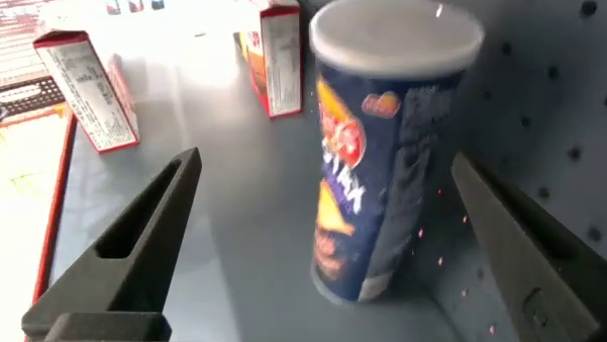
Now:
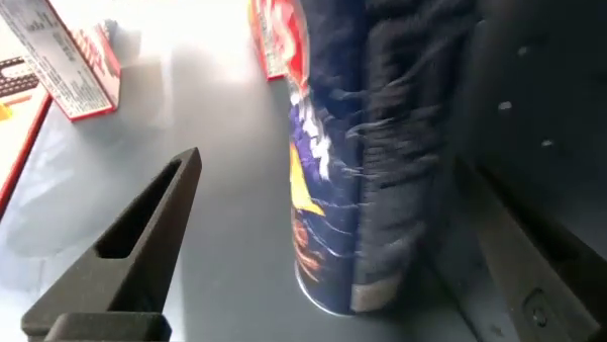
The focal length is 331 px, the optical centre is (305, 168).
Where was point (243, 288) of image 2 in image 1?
[273, 289]
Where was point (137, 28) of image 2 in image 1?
[142, 65]
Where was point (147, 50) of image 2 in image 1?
[156, 86]
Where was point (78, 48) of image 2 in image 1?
[115, 93]
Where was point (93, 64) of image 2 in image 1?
[124, 105]
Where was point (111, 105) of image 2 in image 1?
[135, 139]
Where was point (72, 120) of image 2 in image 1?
[100, 153]
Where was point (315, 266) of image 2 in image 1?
[336, 268]
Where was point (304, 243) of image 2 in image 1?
[330, 252]
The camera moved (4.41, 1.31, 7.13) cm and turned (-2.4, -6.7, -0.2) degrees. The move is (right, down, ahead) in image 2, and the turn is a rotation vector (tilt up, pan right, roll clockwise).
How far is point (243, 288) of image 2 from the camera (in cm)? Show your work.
Match in image 1: (273, 289)
Lens distortion: small
Corrected for the turn = (273, 289) rotated by (2.4, 6.7, 0.2) degrees = (312, 273)
Disparity in x = 312 − 243 = 69 px
Pixels from centre = 312 − 305 = 7 px
Depth = (focal length × move right − pixels from centre × move ahead) ÷ disparity = (331 × 4.41 − 7 × 7.13) ÷ 69 = (1459.71 − 49.91) ÷ 69 = 1409.8 ÷ 69 = 20.4 cm
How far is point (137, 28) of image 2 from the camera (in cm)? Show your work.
Match in image 1: (142, 65)
Lens distortion: small
Corrected for the turn = (142, 65) rotated by (2.4, 6.7, 0.2) degrees = (186, 55)
Disparity in x = 186 − 137 = 49 px
Pixels from centre = 186 − 305 = -119 px
Depth = (focal length × move right − pixels from centre × move ahead) ÷ disparity = (331 × 4.41 − (-119) × 7.13) ÷ 49 = (1459.71 − (-848.47)) ÷ 49 = 2308.18 ÷ 49 = 47.1 cm
